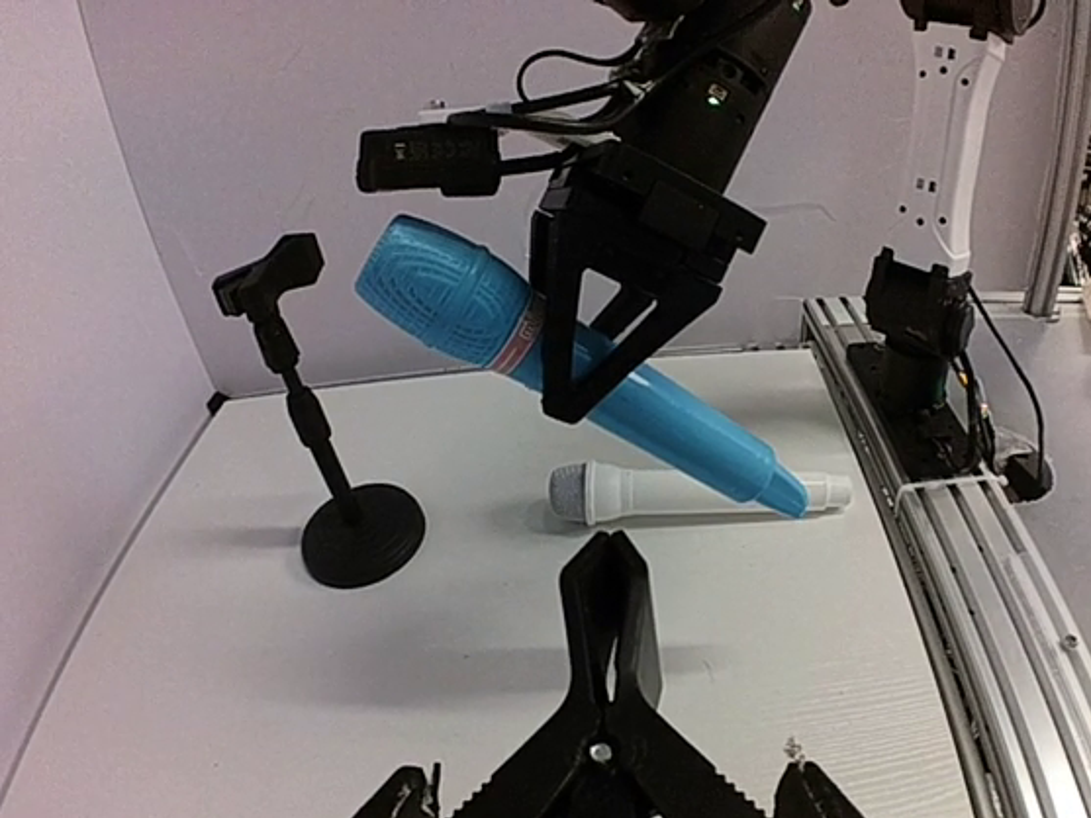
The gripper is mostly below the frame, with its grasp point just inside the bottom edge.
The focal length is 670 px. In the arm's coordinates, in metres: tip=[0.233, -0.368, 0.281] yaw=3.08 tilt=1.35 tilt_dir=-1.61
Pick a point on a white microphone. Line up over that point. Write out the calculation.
White microphone: at (590, 494)
Where the gripper would land: (606, 803)
Offset right in the image ~ -0.042 m
Offset up in the image ~ 0.332 m
Image right, in the arm's axes = (cos(yaw), sin(yaw)) = (cos(3.08), sin(3.08)) = (-0.998, 0.062)
Image up, in the arm's axes = (-sin(yaw), cos(yaw)) = (-0.062, -0.998)
Move = offset right * image right + offset up * image up = -0.042 * (-0.998, 0.062) + 0.332 * (-0.062, -0.998) = (0.021, -0.334) m
New position = tip + move = (0.233, -0.368) + (0.021, -0.334) = (0.254, -0.702) m
Distance to move = sqrt(0.021**2 + (-0.334)**2) = 0.335 m
Lined up before moving (within 0.02 m)? 0.335 >= 0.02, so no
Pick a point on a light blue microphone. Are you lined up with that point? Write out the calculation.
Light blue microphone: at (433, 282)
Where the gripper would land: (606, 803)
Offset right in the image ~ -0.061 m
Offset up in the image ~ 0.177 m
Image right, in the arm's axes = (cos(yaw), sin(yaw)) = (cos(3.08), sin(3.08)) = (-0.998, 0.062)
Image up, in the arm's axes = (-sin(yaw), cos(yaw)) = (-0.062, -0.998)
Move = offset right * image right + offset up * image up = -0.061 * (-0.998, 0.062) + 0.177 * (-0.062, -0.998) = (0.050, -0.180) m
New position = tip + move = (0.233, -0.368) + (0.050, -0.180) = (0.283, -0.548) m
Distance to move = sqrt(0.050**2 + (-0.180)**2) = 0.187 m
Lined up (within 0.02 m)? 0.187 >= 0.02, so no
